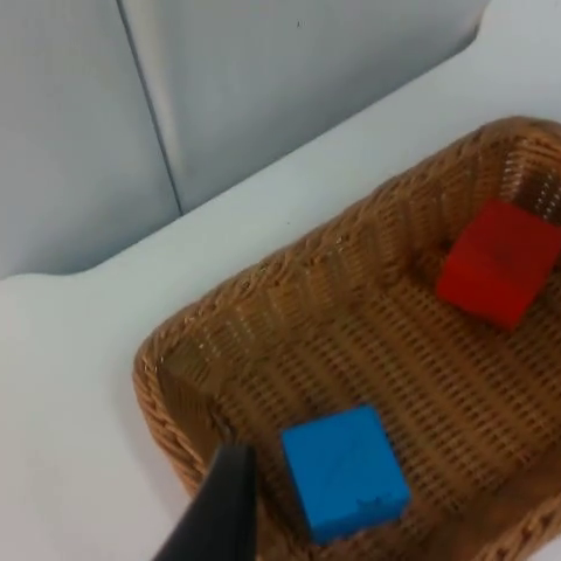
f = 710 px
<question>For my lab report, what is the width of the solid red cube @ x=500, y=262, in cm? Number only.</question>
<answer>5.0</answer>
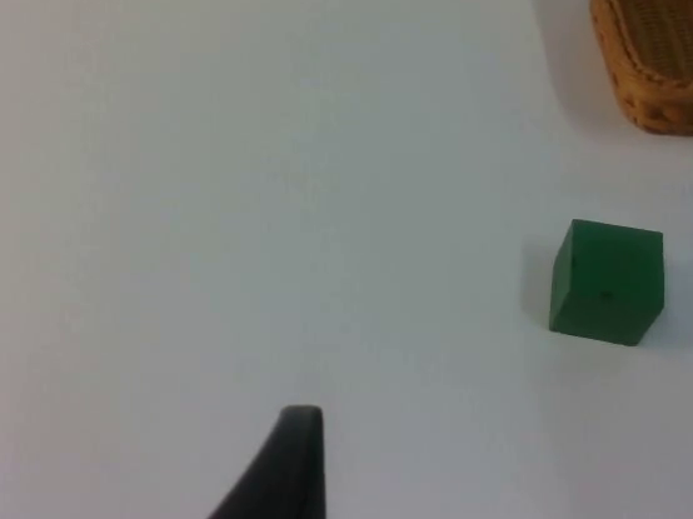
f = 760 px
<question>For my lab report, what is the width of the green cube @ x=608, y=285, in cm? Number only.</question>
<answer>6.2</answer>
